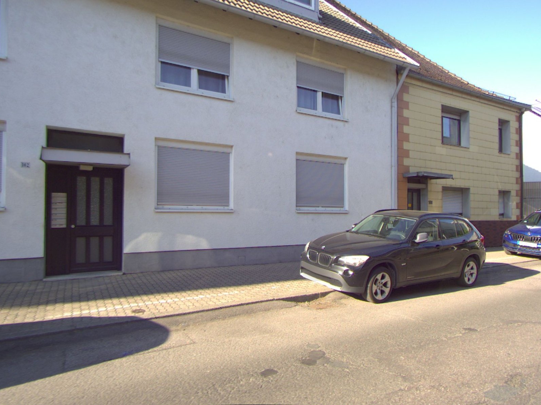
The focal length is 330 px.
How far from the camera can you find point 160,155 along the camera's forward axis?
7.65 metres

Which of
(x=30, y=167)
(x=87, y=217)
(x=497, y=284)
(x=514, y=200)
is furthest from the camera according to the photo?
(x=514, y=200)

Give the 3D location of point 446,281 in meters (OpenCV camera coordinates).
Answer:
(4.04, 1.75, 7.83)

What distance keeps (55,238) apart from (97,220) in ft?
2.78

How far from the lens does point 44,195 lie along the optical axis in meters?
6.61

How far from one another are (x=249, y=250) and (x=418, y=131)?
25.7ft

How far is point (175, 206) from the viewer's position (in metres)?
7.81

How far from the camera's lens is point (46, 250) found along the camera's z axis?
6.60 m

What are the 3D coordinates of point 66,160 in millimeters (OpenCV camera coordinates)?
(-3763, -752, 6005)

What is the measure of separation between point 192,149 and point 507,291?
24.5 feet

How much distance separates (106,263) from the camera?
7.28m

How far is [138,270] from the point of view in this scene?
7.26 meters

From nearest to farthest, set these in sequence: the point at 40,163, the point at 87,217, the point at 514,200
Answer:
the point at 40,163
the point at 87,217
the point at 514,200

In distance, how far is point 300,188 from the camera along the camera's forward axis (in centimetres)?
963

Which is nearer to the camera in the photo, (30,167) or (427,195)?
(30,167)

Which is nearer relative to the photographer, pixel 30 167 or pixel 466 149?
pixel 30 167

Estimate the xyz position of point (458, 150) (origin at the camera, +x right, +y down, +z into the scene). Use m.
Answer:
(7.41, -1.97, 13.48)

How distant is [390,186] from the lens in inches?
447

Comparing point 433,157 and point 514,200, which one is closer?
point 433,157

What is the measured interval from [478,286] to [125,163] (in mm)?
7907

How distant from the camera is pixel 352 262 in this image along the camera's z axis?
5.92m

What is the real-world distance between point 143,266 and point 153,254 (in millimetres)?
335

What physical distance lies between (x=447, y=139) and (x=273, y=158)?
30.9 ft
